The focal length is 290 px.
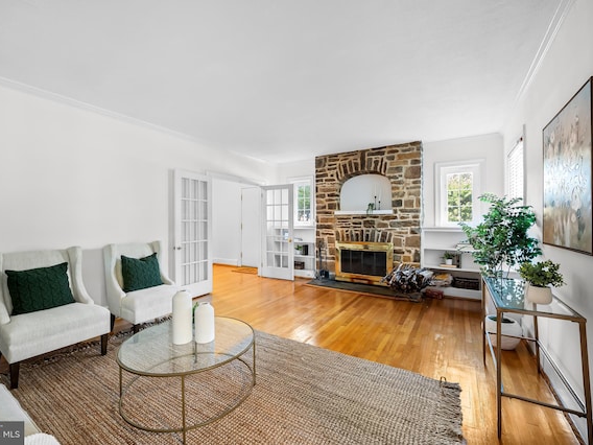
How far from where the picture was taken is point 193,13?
6.19 ft

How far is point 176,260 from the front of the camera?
14.3 ft

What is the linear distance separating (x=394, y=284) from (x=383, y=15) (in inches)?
139

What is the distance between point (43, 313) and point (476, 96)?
476cm

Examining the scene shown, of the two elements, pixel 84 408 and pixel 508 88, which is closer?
pixel 84 408

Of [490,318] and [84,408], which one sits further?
[490,318]

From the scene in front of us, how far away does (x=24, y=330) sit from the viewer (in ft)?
6.96

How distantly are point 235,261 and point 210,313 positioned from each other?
584 cm

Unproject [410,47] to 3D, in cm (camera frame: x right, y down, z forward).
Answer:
(89, -137, 231)

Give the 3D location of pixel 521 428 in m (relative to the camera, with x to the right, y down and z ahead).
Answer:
(1.38, 1.27, 1.84)

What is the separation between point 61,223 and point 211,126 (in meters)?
2.21

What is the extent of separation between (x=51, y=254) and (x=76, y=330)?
0.98 m

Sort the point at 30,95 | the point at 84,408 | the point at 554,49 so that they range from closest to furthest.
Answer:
the point at 84,408 → the point at 554,49 → the point at 30,95

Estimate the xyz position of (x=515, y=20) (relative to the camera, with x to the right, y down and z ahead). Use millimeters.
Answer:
(1501, -1391, 2054)

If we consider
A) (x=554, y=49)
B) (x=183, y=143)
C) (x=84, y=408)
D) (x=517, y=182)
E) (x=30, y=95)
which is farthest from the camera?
(x=183, y=143)

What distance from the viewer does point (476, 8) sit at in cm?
192

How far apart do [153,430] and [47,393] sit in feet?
3.33

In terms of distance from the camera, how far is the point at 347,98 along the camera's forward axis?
3259mm

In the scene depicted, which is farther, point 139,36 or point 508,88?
point 508,88

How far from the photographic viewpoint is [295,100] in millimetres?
3300

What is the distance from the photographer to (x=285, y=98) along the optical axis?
324 cm

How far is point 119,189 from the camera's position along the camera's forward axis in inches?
145

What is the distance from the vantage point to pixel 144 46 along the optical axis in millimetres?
2228
